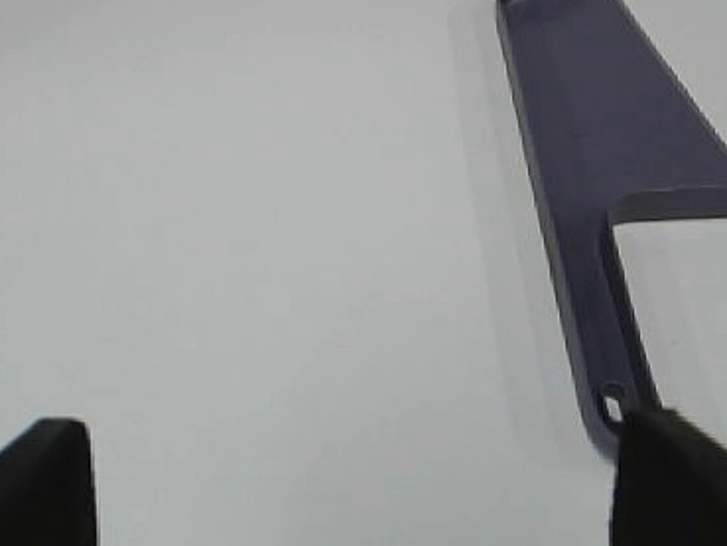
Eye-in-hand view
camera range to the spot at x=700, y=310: 44.6 centimetres.
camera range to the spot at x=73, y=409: 42.1 centimetres.
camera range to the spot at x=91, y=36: 58.6 centimetres.
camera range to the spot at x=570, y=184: 49.3 centimetres.
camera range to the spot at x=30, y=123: 53.8 centimetres.
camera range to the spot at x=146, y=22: 59.3 centimetres.
